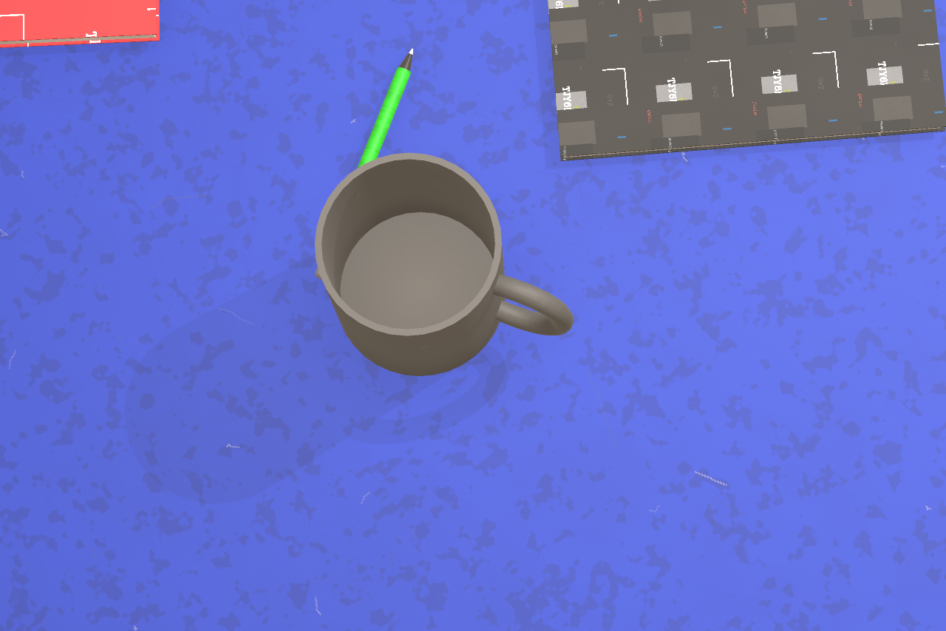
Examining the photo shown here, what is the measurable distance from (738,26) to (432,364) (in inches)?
8.92

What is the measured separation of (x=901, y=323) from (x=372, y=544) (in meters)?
0.28

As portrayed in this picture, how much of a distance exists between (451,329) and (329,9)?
215 mm

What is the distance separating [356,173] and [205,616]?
0.764 feet

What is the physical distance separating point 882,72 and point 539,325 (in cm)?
21.3

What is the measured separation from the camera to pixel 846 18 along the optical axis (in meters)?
1.31

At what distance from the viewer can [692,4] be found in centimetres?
131.3

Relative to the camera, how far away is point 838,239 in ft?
4.26

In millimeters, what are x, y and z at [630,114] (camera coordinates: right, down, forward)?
(77, -98, 1304)

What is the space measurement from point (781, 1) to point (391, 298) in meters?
0.24

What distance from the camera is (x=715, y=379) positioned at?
1.29 m

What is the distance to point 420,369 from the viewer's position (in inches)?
50.10

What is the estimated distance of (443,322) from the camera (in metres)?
1.18

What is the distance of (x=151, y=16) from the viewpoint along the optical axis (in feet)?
4.32

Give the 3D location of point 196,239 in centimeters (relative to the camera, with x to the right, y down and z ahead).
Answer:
(-13.5, -3.7, 130.8)

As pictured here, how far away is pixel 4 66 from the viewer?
52.25 inches

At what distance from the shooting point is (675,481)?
1280mm

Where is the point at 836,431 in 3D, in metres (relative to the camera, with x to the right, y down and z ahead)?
(0.174, 0.056, 1.282)
